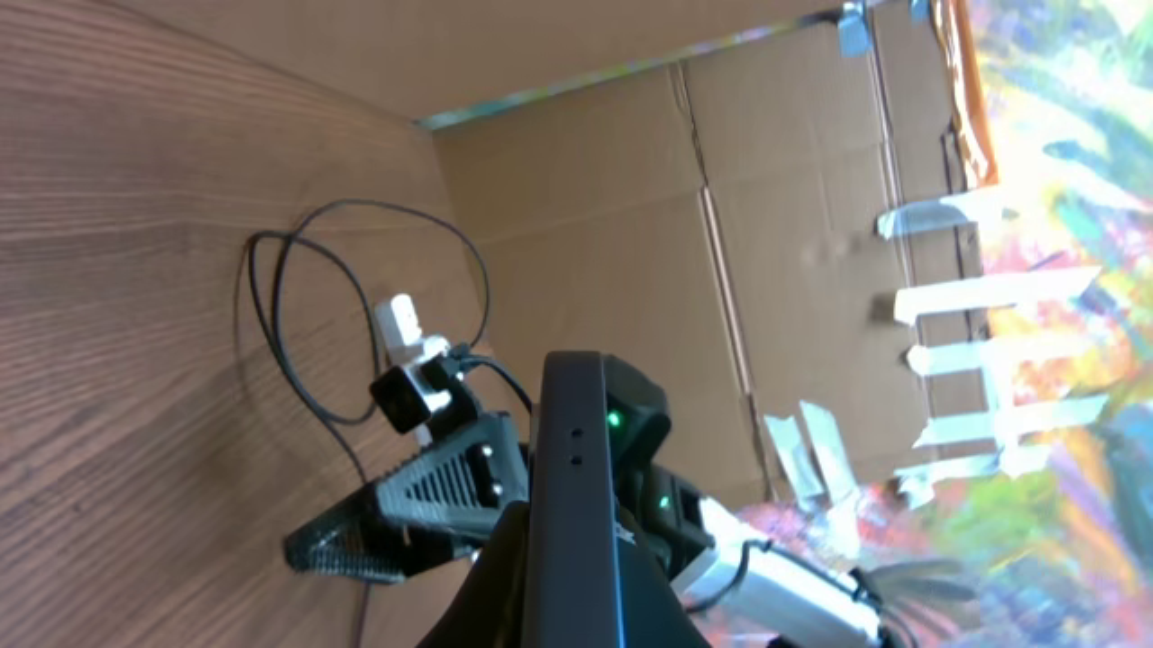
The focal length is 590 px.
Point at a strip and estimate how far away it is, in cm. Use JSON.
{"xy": [1006, 288], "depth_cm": 98.4}
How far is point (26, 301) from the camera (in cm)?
30.2
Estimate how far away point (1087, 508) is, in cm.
104.1
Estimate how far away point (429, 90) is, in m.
0.804
